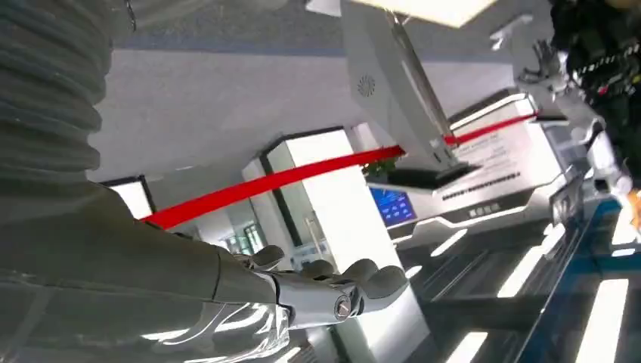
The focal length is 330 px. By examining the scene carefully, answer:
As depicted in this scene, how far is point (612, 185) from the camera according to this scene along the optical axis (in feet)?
4.788

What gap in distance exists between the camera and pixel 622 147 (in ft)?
4.942

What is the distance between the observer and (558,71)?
5.028 feet

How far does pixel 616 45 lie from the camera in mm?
1542

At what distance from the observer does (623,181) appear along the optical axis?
56.97 inches

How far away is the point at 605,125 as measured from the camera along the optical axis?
57.35 inches

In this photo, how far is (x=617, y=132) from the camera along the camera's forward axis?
1506 millimetres
